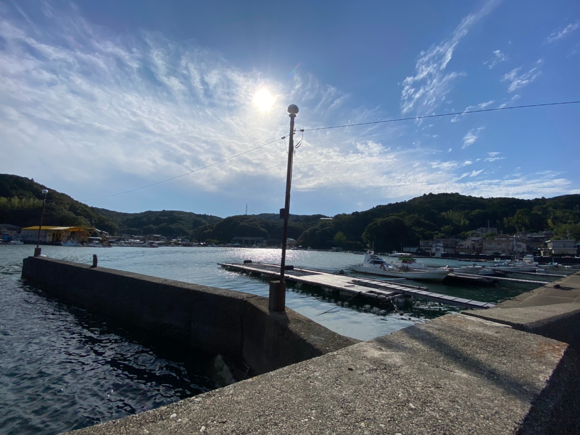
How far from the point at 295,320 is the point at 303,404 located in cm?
326

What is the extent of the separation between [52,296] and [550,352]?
17.7 m

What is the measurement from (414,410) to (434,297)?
14.9m

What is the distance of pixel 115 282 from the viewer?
35.5 ft

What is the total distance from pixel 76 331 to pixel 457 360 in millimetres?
10192

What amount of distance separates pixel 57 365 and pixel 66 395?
1522 millimetres

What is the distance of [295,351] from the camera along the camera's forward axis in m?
4.62

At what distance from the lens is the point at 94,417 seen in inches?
178

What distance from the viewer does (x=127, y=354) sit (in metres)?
6.95

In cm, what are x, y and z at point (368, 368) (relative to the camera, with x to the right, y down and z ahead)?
(81, 156, 280)

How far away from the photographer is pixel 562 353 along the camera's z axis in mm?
3216

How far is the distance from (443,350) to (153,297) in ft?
28.5

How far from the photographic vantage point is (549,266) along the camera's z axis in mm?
42243

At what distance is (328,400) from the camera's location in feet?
7.23

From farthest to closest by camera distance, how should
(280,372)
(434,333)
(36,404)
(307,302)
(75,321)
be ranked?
(307,302) > (75,321) > (36,404) > (434,333) > (280,372)

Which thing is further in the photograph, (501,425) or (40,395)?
(40,395)

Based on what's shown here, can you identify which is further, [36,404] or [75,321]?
[75,321]

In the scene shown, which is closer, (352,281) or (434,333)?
(434,333)

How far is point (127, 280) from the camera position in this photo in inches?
410

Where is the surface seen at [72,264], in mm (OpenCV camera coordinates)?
(-11476, 2497, 14339)

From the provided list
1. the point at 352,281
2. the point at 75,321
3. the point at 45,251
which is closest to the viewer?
the point at 75,321

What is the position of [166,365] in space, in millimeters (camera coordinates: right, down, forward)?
(-2935, 3530, 6476)

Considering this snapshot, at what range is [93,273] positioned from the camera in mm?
12181
